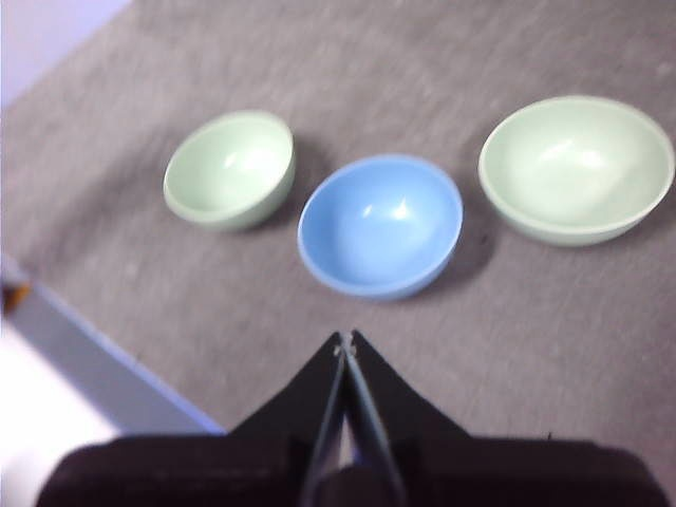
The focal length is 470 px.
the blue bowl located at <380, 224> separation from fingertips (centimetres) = 31.5
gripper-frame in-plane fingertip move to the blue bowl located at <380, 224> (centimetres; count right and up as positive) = 3.3, -6.4
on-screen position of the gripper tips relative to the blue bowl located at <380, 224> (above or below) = below
